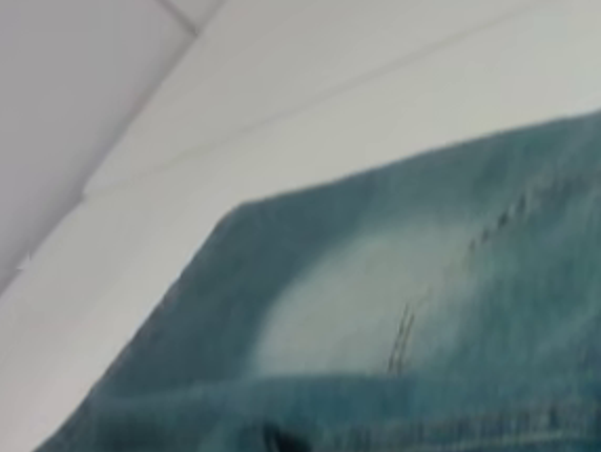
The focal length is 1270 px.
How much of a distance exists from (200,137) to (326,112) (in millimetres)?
175

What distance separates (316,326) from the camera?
20.98 inches

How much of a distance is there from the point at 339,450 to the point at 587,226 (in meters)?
0.111

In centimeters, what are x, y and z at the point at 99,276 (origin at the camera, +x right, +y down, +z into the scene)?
(-12.5, 3.2, 82.3)

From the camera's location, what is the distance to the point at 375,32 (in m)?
0.759

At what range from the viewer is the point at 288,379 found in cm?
44.4

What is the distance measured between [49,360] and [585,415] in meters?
0.503

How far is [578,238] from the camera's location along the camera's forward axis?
417 millimetres

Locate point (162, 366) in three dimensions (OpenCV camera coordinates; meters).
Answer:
(-0.066, 0.068, 0.626)

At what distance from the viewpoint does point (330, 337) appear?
51.6 centimetres

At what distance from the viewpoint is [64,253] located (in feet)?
3.044

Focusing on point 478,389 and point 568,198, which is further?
point 568,198

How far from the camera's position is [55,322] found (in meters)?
0.818

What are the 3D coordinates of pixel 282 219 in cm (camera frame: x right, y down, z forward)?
(-0.9, -0.3, 63.6)

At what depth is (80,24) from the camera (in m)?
1.042

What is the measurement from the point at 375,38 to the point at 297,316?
25.0 cm

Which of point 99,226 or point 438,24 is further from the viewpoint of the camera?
point 99,226

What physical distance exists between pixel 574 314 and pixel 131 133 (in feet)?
2.263

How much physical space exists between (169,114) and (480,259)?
0.560m

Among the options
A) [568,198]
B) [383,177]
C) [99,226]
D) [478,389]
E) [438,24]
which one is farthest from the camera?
[99,226]

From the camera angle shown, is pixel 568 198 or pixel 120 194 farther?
pixel 120 194

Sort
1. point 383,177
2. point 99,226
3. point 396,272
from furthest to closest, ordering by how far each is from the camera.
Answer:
point 99,226 → point 383,177 → point 396,272

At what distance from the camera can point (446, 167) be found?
53.6 centimetres
